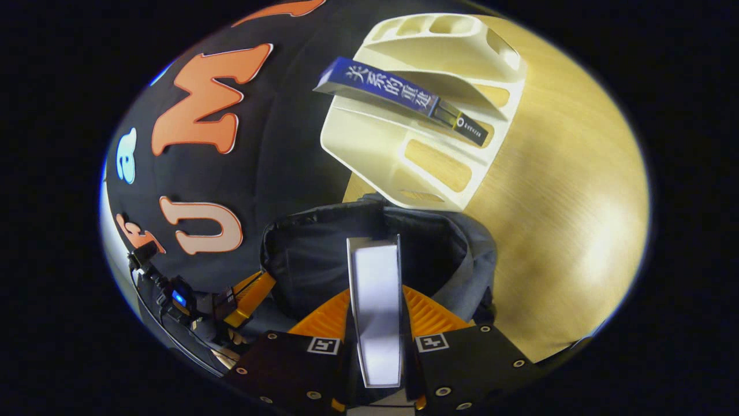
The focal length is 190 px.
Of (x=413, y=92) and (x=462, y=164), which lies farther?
(x=462, y=164)

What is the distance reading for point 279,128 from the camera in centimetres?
40.1

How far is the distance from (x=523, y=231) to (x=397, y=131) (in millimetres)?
328

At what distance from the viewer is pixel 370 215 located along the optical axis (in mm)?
274

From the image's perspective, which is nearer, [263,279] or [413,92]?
[413,92]

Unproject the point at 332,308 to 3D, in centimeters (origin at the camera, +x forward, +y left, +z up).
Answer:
(10.2, 2.4, -6.9)

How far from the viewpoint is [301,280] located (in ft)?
0.831

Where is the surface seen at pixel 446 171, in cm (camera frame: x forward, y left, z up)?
(29.5, -12.9, 8.1)

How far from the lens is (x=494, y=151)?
8.38 inches

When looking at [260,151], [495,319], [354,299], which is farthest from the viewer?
[260,151]

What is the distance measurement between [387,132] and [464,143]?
0.553 feet

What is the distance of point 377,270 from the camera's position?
10.4 centimetres

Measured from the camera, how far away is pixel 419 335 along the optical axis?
0.070 metres

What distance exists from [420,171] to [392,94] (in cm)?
22.5

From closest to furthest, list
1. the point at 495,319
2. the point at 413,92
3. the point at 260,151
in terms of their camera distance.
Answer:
the point at 413,92 → the point at 495,319 → the point at 260,151

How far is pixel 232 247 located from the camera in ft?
1.817

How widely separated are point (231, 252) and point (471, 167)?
0.824 metres

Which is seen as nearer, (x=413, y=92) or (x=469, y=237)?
(x=413, y=92)

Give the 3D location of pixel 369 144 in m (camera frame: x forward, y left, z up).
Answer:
(0.360, 0.004, 0.160)

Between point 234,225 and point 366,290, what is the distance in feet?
2.017

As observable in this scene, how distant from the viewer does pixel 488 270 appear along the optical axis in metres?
0.200

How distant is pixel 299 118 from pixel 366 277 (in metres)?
0.492

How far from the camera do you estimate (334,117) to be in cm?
30.0
